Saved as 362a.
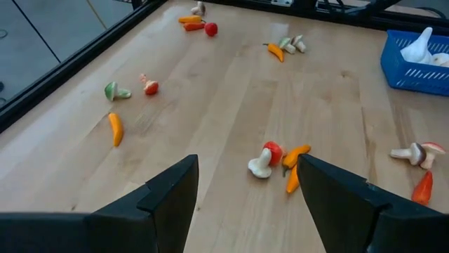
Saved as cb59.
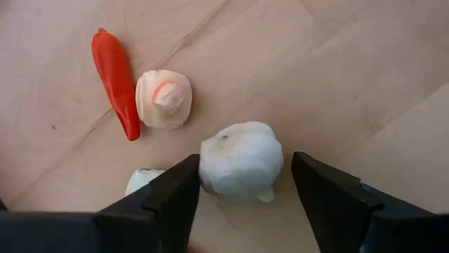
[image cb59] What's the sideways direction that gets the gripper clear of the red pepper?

right

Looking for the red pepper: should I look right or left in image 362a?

right

